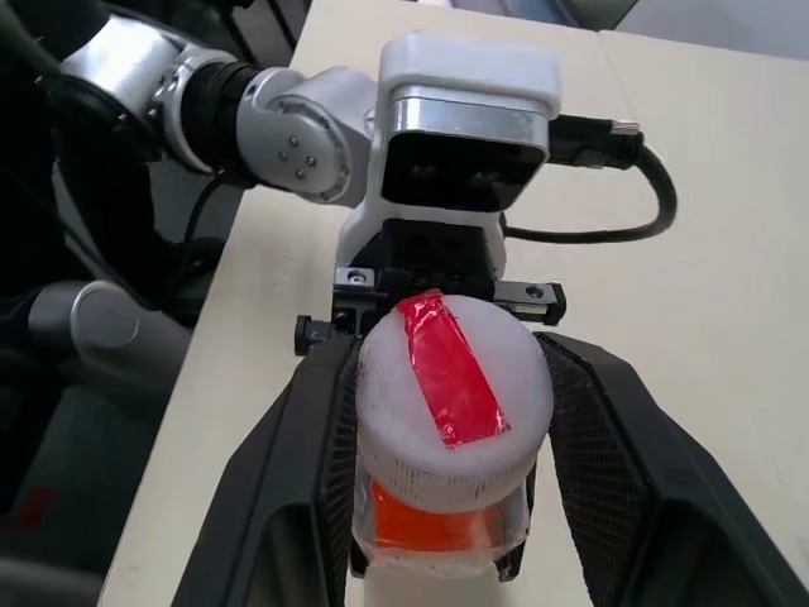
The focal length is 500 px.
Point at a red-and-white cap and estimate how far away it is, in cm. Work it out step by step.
Pixel: (451, 392)
Edges: (454, 296), (454, 511)
Size in the image = 511 − 296 = 215 px
True size ≈ 4.1 cm
Depth = focal length × true size / size in the image = 500 × 4.1 / 215 = 9.5 cm
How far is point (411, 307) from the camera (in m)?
0.098
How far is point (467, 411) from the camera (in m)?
0.086
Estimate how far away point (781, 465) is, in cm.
31.2
